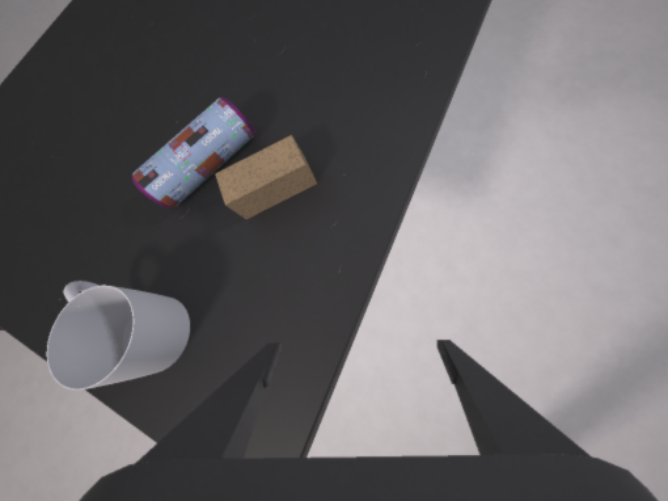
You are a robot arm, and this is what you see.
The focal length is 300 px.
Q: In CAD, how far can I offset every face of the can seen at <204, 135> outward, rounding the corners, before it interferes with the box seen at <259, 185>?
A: 29 millimeters
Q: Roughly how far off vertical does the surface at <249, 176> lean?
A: 90°
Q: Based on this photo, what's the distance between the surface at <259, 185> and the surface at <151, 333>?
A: 161 millimeters
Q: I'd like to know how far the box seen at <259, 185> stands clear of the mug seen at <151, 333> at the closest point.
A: 109 millimeters
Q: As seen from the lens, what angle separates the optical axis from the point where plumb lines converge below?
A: 20°
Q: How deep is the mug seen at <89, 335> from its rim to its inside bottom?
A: 67 millimeters
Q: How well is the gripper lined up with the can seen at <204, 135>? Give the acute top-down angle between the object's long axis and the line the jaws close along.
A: 43°
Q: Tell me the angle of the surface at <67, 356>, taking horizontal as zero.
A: 89°
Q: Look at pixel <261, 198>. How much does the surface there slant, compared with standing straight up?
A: 0°
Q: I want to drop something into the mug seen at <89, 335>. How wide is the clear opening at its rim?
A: 79 millimeters
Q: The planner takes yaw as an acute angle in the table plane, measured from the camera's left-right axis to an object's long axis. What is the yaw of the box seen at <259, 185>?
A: 24°
